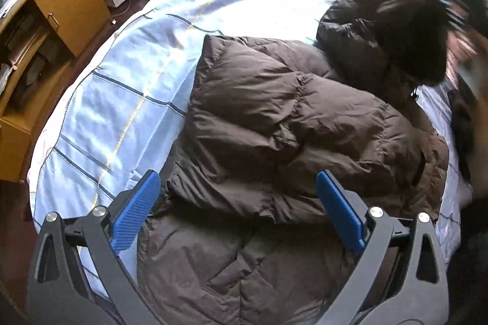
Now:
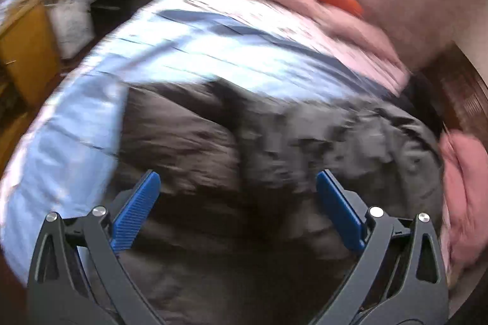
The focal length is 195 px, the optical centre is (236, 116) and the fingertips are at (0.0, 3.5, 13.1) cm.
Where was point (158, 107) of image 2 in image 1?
[248, 63]
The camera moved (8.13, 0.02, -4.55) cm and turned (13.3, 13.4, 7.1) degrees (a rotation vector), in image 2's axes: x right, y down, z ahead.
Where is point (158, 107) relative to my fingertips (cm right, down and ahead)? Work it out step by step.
Match in image 1: (248, 63)
Lens distortion: too large to triangulate
Depth ≈ 27.1 cm
Right of the camera ≈ -11.6 cm
Down from the camera ≈ -1.3 cm
Offset = (right, down, depth) - fingertips = (-11.6, -1.3, 27.1) - (0.0, 3.5, 13.1) = (-11.6, -4.8, 14.0) cm
Between the fingers? no
